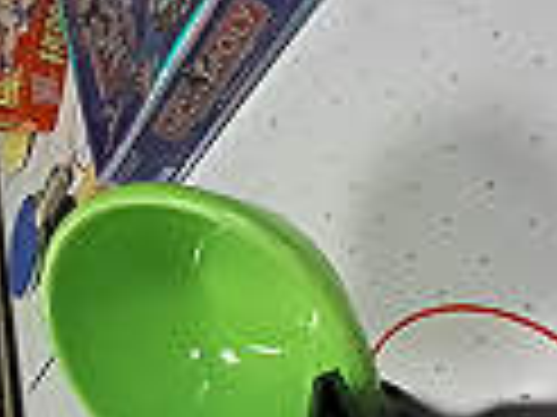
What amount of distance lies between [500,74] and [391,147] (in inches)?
2.43

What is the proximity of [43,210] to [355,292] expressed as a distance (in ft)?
1.700

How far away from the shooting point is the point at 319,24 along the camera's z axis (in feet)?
0.897

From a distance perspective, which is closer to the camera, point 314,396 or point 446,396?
point 314,396

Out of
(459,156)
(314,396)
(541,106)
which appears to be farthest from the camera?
(459,156)

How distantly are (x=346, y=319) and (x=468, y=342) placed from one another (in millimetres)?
102

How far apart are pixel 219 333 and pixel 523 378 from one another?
13.1cm

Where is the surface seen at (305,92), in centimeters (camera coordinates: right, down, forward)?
(1.9, -7.8, 27.6)

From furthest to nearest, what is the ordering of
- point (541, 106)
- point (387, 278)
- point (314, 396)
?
point (387, 278) → point (541, 106) → point (314, 396)

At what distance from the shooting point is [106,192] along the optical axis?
137mm

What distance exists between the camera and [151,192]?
12.5 centimetres

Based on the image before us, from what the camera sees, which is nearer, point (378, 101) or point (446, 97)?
point (446, 97)

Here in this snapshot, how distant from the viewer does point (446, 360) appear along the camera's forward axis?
19.0 cm

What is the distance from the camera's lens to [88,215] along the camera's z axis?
140mm

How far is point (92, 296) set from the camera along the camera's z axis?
0.170 m

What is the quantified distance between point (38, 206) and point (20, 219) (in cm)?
11.5

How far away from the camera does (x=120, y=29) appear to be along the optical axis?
1.159 ft

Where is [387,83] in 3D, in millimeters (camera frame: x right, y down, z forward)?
(62, -71, 230)

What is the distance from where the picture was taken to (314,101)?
0.881 feet

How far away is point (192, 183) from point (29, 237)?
41.8 cm

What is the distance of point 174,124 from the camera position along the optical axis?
0.318 m

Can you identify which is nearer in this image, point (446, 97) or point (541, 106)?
point (541, 106)

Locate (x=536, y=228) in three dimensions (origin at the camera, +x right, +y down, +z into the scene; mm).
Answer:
(109, 9, 169)
